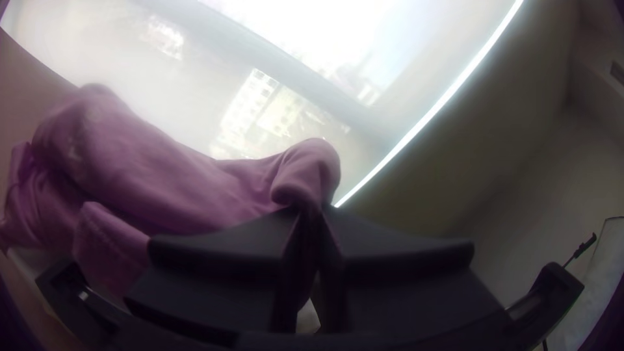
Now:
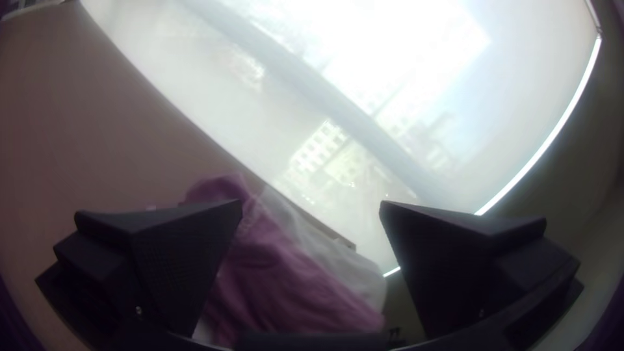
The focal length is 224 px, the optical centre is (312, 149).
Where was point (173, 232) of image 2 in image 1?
on the gripper
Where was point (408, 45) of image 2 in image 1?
out of view
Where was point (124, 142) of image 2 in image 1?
out of view
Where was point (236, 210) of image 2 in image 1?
on the gripper
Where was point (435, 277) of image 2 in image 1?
on the gripper
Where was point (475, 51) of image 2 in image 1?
out of view
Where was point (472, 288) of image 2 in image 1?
on the gripper
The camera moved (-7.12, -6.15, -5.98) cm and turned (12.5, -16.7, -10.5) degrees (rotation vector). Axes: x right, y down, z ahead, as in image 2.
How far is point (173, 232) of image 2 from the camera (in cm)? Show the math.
Same point in image 1: it moves with the camera, so can't triangulate
Estimated depth ≈ 5.2 cm
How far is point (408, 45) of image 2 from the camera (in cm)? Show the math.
Same point in image 1: out of view, so can't triangulate
Estimated depth ≈ 42.2 cm
